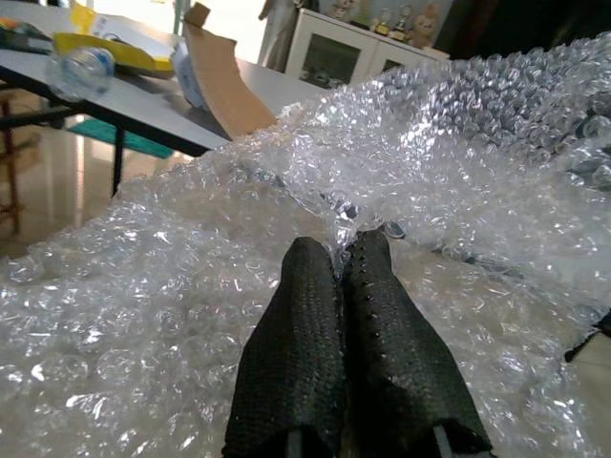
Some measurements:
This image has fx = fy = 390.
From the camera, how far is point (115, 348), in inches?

Somewhere near 3.8in.

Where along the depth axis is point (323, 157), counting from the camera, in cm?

14.0cm or so.

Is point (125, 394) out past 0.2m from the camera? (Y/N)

N

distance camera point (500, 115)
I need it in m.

Its depth is about 0.153m.

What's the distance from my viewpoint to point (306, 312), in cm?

About 6.3cm from the camera.

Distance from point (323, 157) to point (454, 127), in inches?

It comes to 2.4in.

